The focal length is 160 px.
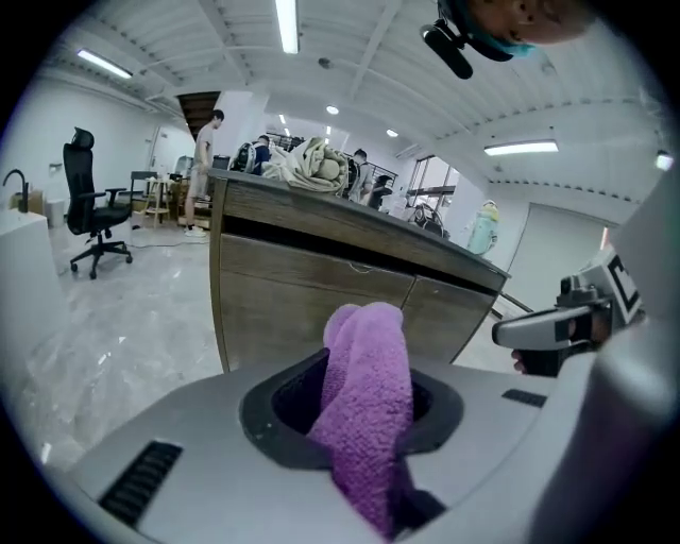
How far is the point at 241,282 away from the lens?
249 mm

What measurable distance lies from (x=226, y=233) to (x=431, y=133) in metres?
3.751

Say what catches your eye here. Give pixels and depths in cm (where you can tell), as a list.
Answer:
- purple cloth [367,405]
- wooden cabinet doors [320,299]: 29.2 cm

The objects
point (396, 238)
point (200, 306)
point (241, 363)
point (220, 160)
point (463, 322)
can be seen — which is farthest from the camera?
point (220, 160)

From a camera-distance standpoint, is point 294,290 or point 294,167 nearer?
point 294,167

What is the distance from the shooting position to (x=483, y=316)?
44.4 centimetres

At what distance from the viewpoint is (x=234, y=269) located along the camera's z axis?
0.239 metres

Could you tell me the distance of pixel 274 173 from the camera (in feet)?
0.716

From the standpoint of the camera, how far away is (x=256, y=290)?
0.261 metres

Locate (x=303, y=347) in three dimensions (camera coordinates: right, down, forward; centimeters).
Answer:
(-8.9, 17.1, 33.0)

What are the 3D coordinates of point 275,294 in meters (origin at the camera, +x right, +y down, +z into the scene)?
(-0.121, 0.042, 0.271)

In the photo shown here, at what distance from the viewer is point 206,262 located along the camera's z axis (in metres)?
1.261

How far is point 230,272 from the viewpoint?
0.239m

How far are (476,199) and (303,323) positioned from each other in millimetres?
5012

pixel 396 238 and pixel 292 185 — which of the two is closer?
pixel 292 185

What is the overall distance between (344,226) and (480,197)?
489.4 centimetres

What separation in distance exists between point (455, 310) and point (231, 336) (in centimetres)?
56.1

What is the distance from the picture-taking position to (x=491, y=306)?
0.435 m
